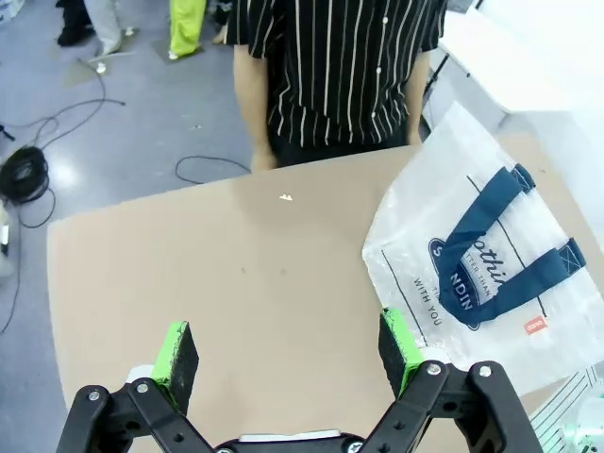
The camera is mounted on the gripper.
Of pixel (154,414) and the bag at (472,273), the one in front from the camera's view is pixel (154,414).
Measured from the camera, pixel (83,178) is 153 cm away.
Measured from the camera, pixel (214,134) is 179 cm away.
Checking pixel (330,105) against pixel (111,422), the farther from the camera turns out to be pixel (330,105).
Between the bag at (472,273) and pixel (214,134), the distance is 169 cm.
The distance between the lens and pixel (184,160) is 168 cm.
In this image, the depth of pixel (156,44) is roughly 211 cm.
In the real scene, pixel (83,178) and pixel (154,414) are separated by 190 cm, point to point.
